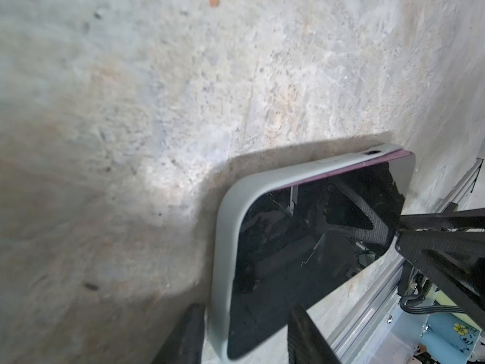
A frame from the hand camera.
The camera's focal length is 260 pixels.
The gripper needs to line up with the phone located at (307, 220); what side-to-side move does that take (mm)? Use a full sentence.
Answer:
Compared with the fingertips, the phone located at (307, 220) sits off to the side by 25 mm to the right.
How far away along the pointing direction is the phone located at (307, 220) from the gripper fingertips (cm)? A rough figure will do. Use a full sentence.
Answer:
The approach depth from the fingertips to the phone located at (307, 220) is about 2 cm.
